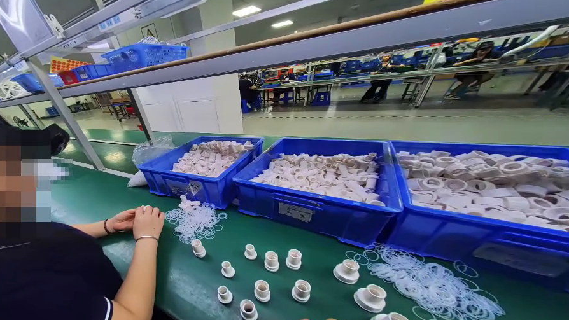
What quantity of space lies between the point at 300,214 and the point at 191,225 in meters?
0.310

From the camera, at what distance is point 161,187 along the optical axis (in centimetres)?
64.8

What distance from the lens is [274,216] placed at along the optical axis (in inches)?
24.25

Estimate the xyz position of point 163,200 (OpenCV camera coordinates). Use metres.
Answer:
(-0.474, 0.226, 0.708)

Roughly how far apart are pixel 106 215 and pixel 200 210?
0.396 m

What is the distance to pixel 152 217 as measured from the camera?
0.449 metres

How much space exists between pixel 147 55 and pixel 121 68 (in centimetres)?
14.3

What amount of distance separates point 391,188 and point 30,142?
775mm

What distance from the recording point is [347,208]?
1.667ft

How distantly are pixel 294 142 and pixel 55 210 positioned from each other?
3.570 ft

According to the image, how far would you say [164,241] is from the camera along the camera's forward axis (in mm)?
489

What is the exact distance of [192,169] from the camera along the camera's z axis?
773mm

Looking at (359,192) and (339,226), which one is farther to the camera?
(359,192)

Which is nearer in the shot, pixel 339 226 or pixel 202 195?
pixel 339 226

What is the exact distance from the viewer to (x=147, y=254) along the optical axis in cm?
37.6

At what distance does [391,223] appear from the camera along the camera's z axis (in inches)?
22.41

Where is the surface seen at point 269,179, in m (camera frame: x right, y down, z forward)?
(-0.046, 0.084, 0.677)

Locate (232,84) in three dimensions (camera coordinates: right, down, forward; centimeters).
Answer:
(-57.4, -117.8, 233.2)

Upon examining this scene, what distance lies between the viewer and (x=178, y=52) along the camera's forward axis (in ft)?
2.312

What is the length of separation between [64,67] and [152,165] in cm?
67.1
